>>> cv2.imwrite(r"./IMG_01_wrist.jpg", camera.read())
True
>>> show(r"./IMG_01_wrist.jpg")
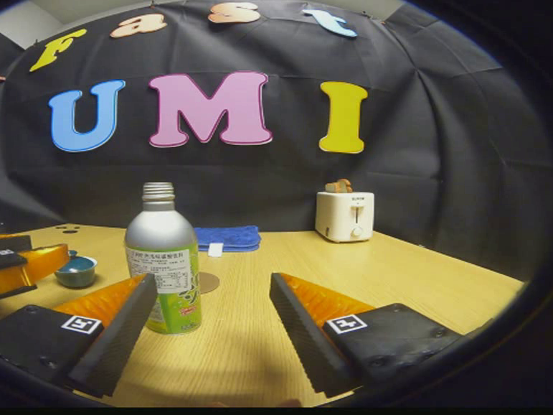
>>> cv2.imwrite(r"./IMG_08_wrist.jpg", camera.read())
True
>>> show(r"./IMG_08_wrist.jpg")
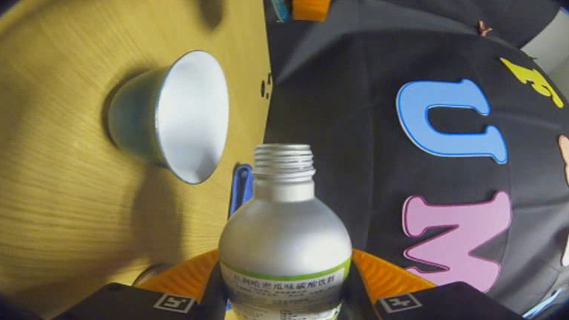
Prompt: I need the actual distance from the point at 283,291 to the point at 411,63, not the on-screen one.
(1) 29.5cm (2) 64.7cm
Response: 2

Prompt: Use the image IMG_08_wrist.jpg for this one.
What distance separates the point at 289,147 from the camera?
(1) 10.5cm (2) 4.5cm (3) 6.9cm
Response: 1

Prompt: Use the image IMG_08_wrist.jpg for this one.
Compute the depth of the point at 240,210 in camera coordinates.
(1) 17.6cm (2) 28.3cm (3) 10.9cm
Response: 3

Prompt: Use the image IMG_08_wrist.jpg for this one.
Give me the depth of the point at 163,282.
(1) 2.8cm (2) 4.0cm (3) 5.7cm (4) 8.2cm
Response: 4

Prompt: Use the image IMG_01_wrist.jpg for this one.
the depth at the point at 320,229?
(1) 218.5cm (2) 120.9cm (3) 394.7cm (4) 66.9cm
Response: 4

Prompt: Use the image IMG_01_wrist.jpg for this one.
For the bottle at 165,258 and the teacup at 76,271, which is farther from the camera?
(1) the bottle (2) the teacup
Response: 2

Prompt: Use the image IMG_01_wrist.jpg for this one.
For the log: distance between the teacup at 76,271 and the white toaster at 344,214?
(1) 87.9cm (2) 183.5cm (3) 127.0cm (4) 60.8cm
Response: 4

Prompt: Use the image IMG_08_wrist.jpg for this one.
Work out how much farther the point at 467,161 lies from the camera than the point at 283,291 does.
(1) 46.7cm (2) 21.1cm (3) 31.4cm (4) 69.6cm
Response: 3

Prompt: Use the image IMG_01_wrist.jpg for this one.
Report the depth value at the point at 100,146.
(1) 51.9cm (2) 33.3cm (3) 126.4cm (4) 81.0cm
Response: 1

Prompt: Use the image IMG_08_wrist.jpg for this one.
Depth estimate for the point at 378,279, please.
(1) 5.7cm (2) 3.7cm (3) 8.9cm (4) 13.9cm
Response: 3

